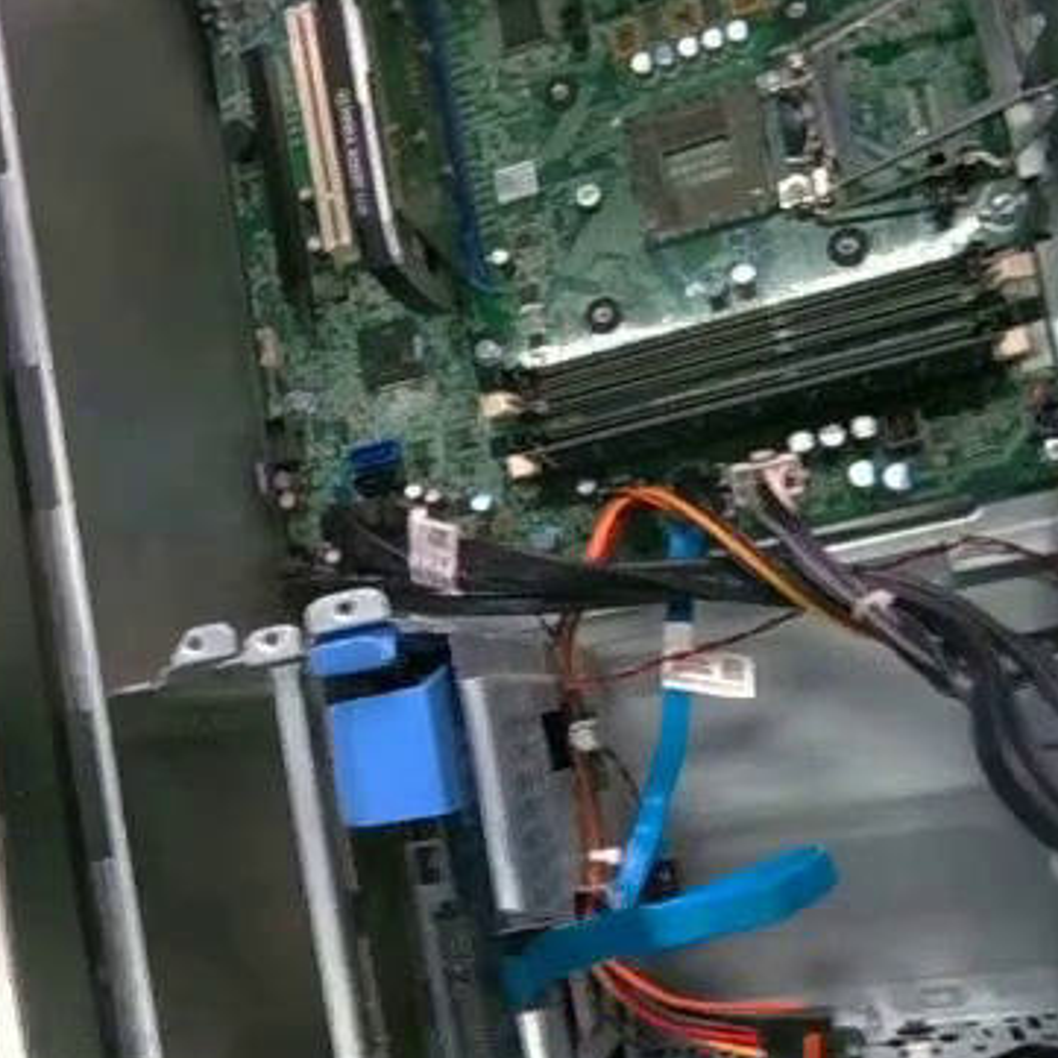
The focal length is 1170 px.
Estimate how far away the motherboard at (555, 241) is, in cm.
37.6
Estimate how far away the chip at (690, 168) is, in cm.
35.0
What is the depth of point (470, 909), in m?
0.24
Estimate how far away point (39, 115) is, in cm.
27.4
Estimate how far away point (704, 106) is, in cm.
35.8
